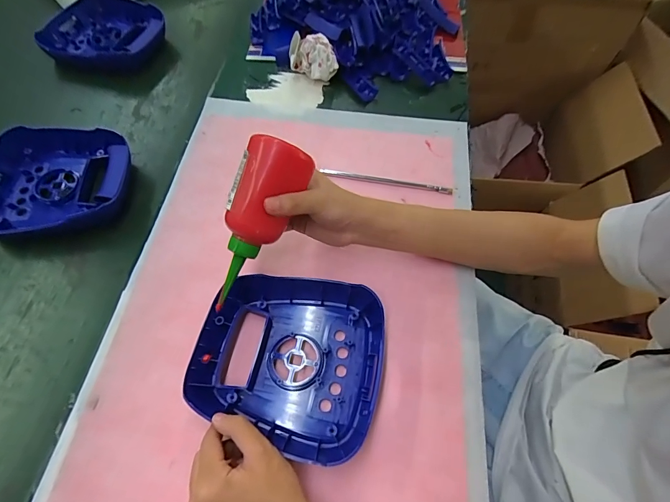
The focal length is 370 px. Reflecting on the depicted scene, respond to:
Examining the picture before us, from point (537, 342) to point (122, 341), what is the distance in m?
0.534

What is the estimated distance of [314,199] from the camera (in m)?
0.361

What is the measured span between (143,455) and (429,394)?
0.282 meters

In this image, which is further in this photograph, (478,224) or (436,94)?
(436,94)

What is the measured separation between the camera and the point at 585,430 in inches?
16.54

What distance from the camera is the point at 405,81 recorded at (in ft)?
2.007

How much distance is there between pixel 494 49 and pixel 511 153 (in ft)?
1.243

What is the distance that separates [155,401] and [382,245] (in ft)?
0.936

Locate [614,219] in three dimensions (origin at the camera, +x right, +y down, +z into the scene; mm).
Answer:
(257, -29, 340)

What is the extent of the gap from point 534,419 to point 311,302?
311mm

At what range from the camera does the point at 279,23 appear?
0.654 metres

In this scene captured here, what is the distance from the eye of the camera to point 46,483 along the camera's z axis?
33.7 centimetres

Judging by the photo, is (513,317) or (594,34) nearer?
(513,317)

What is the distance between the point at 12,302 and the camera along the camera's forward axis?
16.91 inches

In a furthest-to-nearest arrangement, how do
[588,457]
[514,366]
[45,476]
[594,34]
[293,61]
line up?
[594,34], [293,61], [514,366], [588,457], [45,476]

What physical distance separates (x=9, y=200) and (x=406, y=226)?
52.0 cm

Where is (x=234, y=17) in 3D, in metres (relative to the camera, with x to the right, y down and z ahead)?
(-0.191, -0.445, 0.707)

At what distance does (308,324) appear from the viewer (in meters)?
0.403

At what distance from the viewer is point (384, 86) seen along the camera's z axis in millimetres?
603

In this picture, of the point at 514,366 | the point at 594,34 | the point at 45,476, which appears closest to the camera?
the point at 45,476

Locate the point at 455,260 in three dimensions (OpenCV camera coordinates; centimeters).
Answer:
(14.1, 1.1, 43.3)

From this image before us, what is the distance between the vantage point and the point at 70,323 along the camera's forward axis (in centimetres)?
42.2

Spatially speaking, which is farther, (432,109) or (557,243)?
(432,109)
